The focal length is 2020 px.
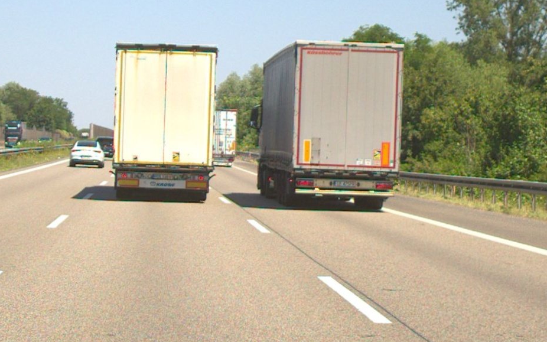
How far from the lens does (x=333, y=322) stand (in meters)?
17.5

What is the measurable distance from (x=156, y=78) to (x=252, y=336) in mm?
34613

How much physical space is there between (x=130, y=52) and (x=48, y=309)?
32.2 metres

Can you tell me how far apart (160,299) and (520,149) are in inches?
2191

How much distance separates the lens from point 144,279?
22.2 metres

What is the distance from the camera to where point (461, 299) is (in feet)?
66.6

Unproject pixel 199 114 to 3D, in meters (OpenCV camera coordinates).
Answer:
(-1.83, -1.39, 50.35)

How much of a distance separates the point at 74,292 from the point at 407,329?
4395 millimetres

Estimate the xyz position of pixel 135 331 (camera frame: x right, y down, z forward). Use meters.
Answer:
(-1.11, 1.28, 16.32)

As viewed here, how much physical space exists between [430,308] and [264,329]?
3.02 meters

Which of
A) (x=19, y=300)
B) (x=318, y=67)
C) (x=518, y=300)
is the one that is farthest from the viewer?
(x=318, y=67)

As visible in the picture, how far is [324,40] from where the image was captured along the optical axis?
46.9m

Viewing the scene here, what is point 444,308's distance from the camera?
1930 cm

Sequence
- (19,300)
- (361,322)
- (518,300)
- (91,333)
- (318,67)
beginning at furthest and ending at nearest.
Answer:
(318,67) → (518,300) → (19,300) → (361,322) → (91,333)

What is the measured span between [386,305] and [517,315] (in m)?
1.46

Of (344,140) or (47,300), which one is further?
(344,140)

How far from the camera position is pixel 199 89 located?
1981 inches

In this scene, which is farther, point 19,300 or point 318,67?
point 318,67

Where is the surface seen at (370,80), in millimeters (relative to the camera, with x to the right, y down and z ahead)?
(2249, -2075, 47023)

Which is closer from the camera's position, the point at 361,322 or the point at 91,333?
the point at 91,333

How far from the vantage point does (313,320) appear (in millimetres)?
17592

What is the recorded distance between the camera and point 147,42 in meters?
50.2

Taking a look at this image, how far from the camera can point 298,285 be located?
21814 millimetres
